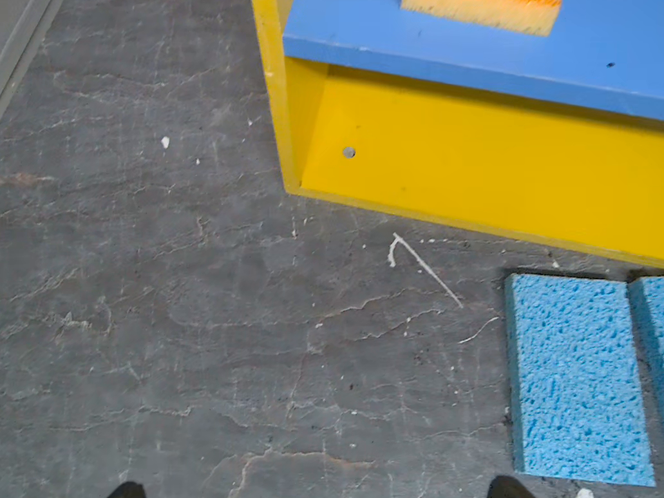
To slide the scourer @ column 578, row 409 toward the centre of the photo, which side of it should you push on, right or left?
right
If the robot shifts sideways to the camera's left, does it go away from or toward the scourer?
away from
